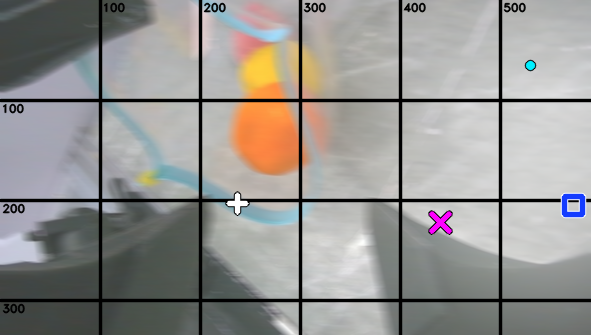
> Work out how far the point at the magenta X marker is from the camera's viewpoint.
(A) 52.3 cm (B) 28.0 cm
B
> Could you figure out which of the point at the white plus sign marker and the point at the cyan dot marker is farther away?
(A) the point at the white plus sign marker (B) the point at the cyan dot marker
B
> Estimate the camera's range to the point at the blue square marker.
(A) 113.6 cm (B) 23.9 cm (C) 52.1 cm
B
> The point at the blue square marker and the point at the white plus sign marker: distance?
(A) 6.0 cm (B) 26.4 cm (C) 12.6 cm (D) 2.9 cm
B
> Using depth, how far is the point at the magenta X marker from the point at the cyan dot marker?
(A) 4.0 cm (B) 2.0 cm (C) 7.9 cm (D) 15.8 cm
D
